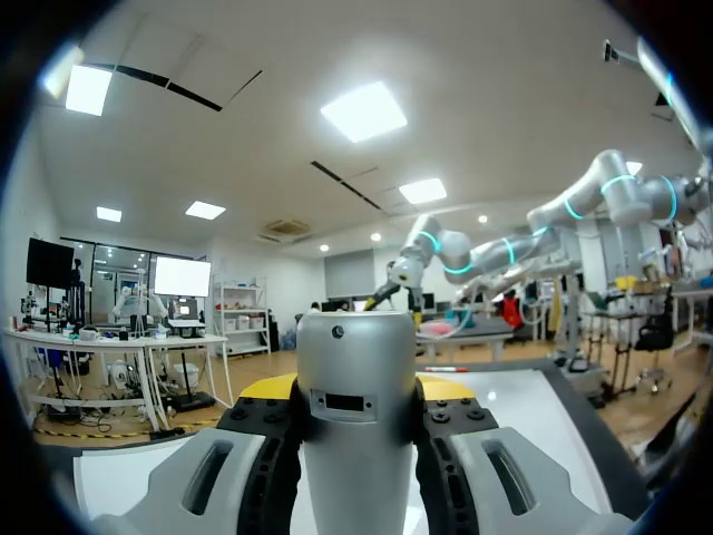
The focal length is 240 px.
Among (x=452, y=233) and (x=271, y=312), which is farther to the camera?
(x=271, y=312)

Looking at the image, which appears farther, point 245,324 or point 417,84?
point 245,324

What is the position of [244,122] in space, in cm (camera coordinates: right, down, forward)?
(-110.1, -144.0, 166.7)

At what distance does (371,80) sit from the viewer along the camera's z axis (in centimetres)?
140.6

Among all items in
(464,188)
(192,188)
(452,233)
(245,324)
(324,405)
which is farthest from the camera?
(245,324)

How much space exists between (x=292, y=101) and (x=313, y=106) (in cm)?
19.7

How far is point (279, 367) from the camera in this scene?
364.2 cm

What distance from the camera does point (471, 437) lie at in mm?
52

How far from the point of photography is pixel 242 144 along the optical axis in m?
1.971

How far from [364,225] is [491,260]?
4.046 meters

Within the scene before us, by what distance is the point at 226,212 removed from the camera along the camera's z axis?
11.292 feet

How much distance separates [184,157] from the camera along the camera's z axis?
187.1 cm

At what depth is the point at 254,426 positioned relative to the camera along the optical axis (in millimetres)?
61

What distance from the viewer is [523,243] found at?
63.3cm

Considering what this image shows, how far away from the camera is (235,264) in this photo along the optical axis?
4767mm

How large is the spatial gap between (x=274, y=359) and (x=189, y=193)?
11.032 ft

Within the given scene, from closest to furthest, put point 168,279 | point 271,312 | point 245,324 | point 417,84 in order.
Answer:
1. point 417,84
2. point 168,279
3. point 245,324
4. point 271,312

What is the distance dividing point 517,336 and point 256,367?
5050 millimetres

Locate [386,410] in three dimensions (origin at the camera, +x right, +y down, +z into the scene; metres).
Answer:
(0.009, 0.048, 0.074)

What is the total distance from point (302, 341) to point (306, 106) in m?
2.210

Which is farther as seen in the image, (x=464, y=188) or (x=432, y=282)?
(x=432, y=282)

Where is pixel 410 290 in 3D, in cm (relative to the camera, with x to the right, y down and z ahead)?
(13.5, 4.1, 64.9)

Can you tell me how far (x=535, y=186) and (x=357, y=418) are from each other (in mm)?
4224
